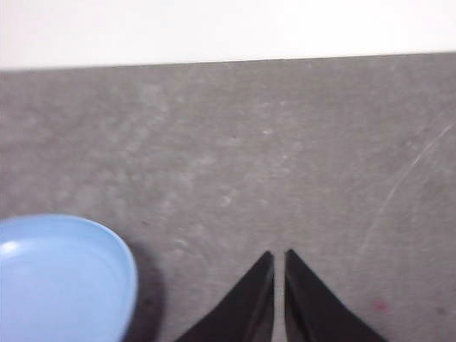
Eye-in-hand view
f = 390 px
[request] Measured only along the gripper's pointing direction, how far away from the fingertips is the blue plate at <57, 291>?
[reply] It's 12.8 cm.
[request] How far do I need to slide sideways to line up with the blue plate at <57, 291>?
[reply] 16.1 cm to the left or so.
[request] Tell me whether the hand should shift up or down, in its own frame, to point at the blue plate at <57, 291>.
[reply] It's down.
